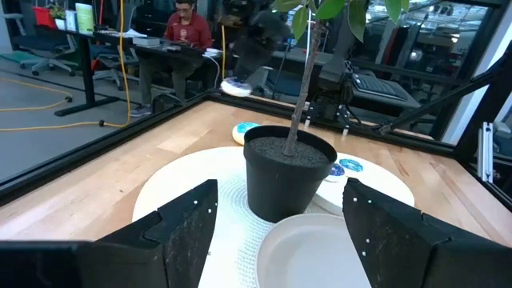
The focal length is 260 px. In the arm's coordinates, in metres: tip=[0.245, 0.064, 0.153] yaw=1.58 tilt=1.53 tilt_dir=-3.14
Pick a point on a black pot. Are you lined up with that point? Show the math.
Black pot: pixel (288, 171)
Going straight down, the gripper lands: below the picture
Gap right in the picture ≈ 0.035 m
Gap up in the picture ≈ 0.163 m
Picture right, in the arm's axes = (cos(yaw), sin(yaw)) = (cos(1.58), sin(1.58)) = (-0.009, 1.000)
Picture up, in the arm's axes = (-sin(yaw), cos(yaw)) = (-1.000, -0.009)
Move = gap right * picture right + gap up * picture up = 0.035 * (-0.009, 1.000) + 0.163 * (-1.000, -0.009) = (-0.163, 0.034) m
Goal = tip + move = (0.245, 0.064) + (-0.163, 0.034) = (0.082, 0.098) m
Length of the move = sqrt((-0.163)^2 + 0.034^2) = 0.167 m
Lined up (within 0.02 m)? 0.167 >= 0.02, so no
